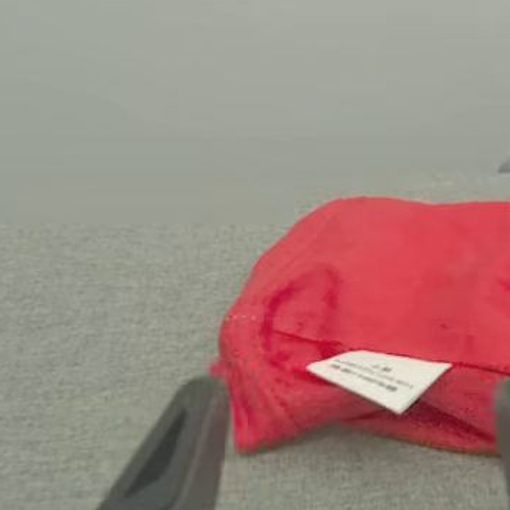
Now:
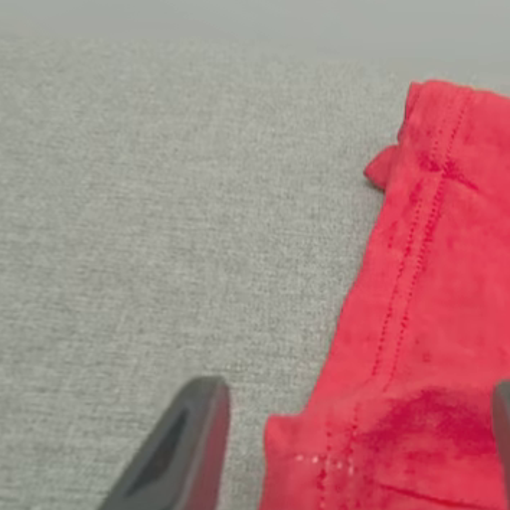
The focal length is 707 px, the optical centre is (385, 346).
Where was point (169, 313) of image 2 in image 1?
out of view
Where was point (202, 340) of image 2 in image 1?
out of view
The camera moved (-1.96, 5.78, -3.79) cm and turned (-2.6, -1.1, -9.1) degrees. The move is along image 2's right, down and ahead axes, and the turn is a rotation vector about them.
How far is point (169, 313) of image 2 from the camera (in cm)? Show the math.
Same point in image 1: out of view, so can't triangulate
Depth by eye ≈ 19.1 cm
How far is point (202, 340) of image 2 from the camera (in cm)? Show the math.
Same point in image 1: out of view, so can't triangulate
Depth by eye ≈ 18.5 cm
